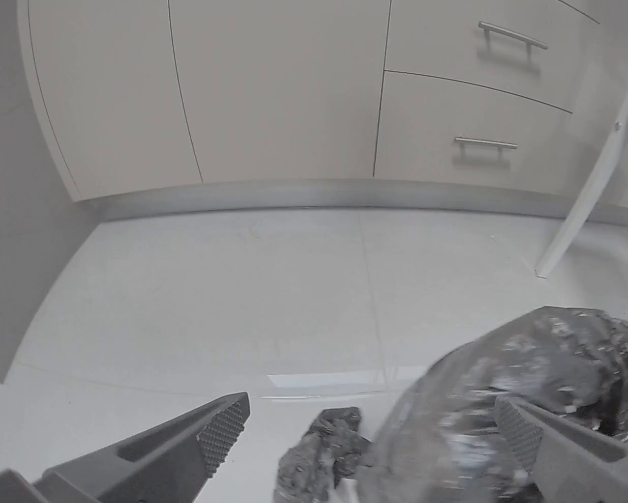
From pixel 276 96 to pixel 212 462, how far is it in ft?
1.713

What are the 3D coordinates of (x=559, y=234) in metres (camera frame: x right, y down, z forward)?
(0.497, -0.045, 0.392)

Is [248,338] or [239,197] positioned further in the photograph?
[239,197]

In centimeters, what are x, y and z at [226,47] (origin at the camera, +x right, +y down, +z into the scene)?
(-16.7, -35.4, 39.5)

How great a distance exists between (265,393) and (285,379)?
34 millimetres

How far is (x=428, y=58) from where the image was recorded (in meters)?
0.382

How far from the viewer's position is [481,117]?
43.6cm

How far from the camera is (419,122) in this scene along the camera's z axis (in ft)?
1.520

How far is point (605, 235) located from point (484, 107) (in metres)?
0.693

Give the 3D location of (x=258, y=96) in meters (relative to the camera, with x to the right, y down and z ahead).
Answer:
(-0.111, -0.284, 0.455)

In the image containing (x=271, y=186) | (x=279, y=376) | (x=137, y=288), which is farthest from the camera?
(x=271, y=186)

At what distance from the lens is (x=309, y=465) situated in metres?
0.203

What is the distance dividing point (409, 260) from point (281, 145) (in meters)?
0.351

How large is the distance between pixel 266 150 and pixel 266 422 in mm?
480

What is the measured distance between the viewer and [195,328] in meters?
0.433

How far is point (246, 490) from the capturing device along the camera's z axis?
24.6 cm

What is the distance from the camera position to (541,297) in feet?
1.352

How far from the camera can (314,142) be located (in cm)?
51.1

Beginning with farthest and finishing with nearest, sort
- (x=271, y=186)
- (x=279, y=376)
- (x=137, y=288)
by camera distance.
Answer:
(x=271, y=186)
(x=137, y=288)
(x=279, y=376)

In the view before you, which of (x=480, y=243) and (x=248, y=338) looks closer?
(x=248, y=338)

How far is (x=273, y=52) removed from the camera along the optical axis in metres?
0.401

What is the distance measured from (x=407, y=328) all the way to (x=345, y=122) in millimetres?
396

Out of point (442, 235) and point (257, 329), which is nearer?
point (257, 329)
